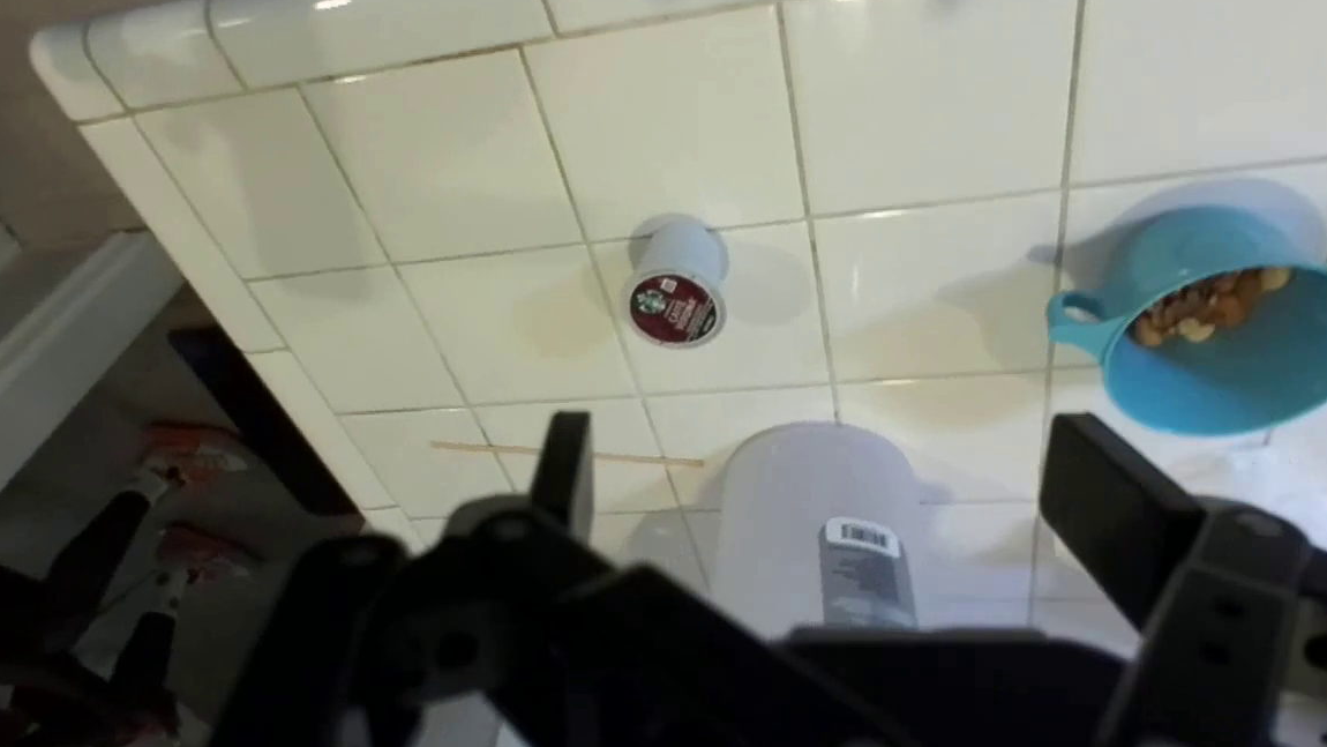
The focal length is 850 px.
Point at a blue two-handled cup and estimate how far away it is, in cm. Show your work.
Position in the image: (1238, 382)
Edges: (1179, 209), (1255, 429)
Size in pixels = √((1255 − 1179)² + (429 − 209)²) = 233 px
Real size ≈ 10.1 cm
Depth = focal length × real size ÷ size in pixels = 850 × 10.1 ÷ 233 = 36.8 cm
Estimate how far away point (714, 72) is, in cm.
35.9
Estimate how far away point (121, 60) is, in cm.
40.2
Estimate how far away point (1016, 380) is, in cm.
45.0
